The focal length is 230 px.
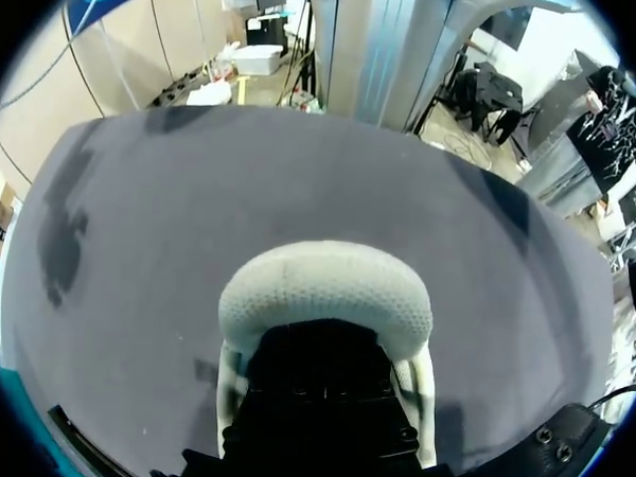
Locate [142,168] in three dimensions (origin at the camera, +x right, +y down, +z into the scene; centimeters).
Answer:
(-20.2, -8.1, 19.0)

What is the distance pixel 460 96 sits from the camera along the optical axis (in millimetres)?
1380

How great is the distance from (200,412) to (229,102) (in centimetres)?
190.2

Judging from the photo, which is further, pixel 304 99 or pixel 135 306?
pixel 304 99

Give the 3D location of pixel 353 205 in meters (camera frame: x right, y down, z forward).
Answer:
(0.029, -0.027, 0.179)

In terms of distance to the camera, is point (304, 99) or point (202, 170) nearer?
point (202, 170)

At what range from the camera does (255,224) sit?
0.551ft

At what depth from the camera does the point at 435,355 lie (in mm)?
132

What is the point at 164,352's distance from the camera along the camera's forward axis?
0.123 meters

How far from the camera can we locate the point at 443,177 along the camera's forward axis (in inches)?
7.89

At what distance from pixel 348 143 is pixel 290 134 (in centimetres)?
5.9

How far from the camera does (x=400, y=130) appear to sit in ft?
1.862

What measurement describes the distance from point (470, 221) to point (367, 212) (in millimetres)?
108

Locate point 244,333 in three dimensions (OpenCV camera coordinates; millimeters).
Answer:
(-23, 30, 63)

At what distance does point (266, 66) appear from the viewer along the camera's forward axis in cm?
153.9

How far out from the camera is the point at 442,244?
0.169m

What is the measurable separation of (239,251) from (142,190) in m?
0.141

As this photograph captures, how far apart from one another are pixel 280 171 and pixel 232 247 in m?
0.079

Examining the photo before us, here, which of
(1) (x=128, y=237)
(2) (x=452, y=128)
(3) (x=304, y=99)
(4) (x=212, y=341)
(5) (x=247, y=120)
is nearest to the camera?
(4) (x=212, y=341)

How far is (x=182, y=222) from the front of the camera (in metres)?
0.166

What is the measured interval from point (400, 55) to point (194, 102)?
1.529 meters

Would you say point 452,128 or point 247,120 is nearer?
point 247,120

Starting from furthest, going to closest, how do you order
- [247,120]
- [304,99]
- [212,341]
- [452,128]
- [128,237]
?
[452,128]
[304,99]
[247,120]
[128,237]
[212,341]
